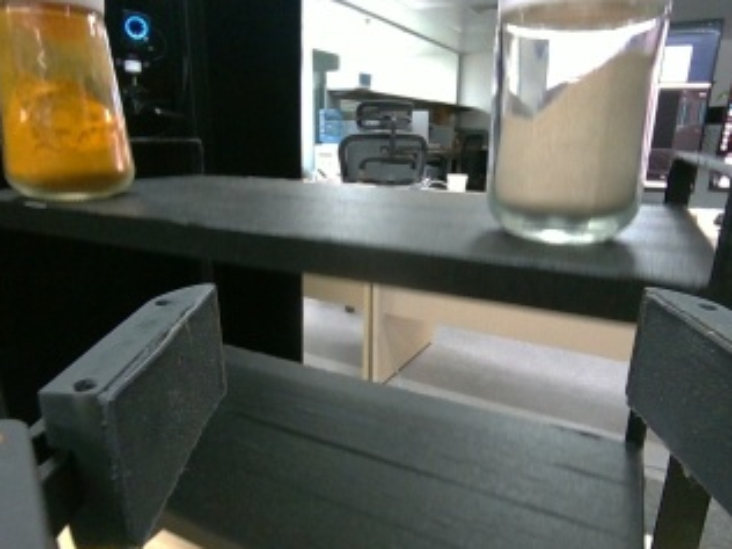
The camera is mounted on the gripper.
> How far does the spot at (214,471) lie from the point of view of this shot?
11.9 inches
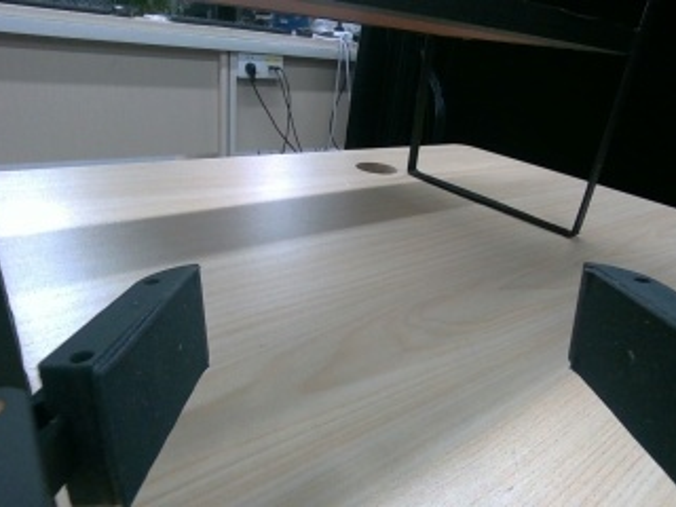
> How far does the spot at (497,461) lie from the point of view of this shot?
6.0 inches
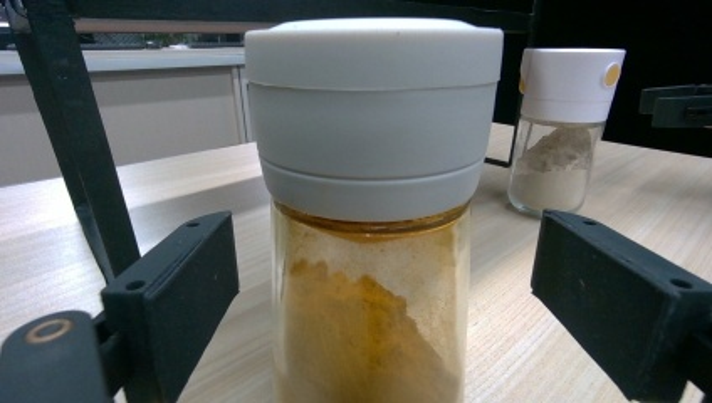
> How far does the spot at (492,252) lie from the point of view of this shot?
9.2 inches
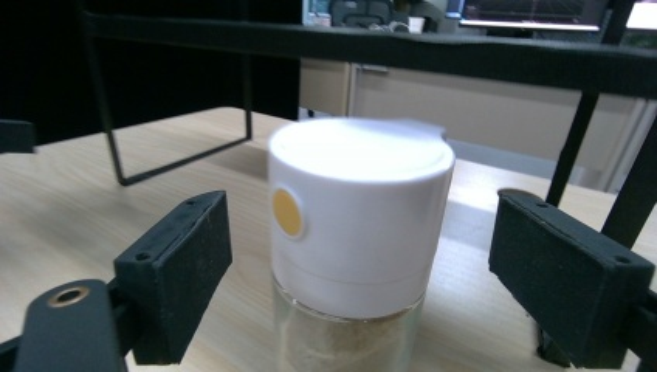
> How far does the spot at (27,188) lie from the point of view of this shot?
12.8 inches
